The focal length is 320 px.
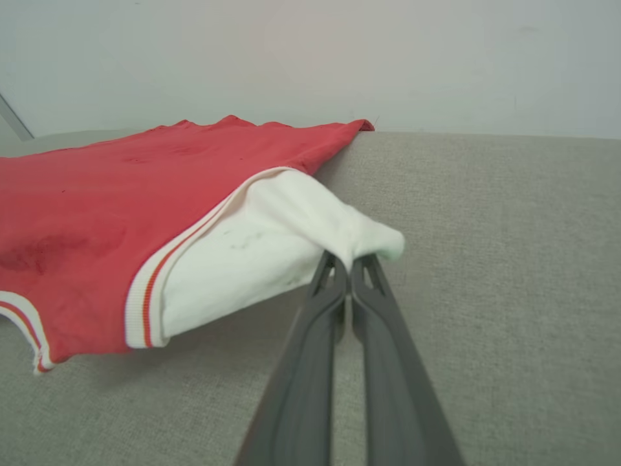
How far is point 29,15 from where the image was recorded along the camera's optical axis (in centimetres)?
70.5

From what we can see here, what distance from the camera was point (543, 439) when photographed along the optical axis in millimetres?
132

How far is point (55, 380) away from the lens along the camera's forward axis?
21.0cm

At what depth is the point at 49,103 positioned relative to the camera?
882mm

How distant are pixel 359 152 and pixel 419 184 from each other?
91 mm

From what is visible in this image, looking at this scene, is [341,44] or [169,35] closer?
[341,44]

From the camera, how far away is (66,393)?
0.662 feet

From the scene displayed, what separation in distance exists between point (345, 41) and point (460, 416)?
539mm

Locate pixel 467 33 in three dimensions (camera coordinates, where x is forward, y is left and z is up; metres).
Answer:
(0.433, -0.228, 0.293)

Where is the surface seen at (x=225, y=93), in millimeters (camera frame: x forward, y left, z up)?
(653, 170, 281)

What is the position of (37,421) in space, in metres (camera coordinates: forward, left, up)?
(0.195, 0.160, -0.111)

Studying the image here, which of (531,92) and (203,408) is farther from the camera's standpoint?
(531,92)

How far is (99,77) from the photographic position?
75.2cm

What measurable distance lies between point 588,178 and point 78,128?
1.116 meters

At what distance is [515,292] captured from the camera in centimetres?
18.4

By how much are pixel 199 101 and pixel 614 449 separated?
2.542 ft

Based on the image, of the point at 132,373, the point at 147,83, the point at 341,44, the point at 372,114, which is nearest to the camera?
the point at 132,373

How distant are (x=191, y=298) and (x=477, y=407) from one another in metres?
0.143

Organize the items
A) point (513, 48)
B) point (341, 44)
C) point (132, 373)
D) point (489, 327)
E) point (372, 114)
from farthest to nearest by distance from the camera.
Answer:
point (372, 114)
point (341, 44)
point (513, 48)
point (132, 373)
point (489, 327)

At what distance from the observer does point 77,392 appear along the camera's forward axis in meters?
0.201

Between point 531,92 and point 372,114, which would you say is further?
point 372,114

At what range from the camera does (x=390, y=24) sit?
464mm

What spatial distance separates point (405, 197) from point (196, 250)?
185 mm
